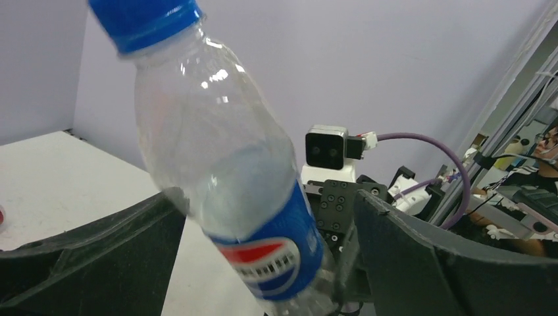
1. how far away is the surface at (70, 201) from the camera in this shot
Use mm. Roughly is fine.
590
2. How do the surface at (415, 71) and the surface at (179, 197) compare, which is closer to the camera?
surface at (179, 197)
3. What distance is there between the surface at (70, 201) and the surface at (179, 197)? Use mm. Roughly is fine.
631
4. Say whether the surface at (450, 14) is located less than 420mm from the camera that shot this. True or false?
false
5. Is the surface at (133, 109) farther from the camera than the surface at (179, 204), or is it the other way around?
surface at (133, 109)
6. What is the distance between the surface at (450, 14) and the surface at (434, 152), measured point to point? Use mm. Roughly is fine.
324
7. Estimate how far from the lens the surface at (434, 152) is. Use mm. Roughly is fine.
739
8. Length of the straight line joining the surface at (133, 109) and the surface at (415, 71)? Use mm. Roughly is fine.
746
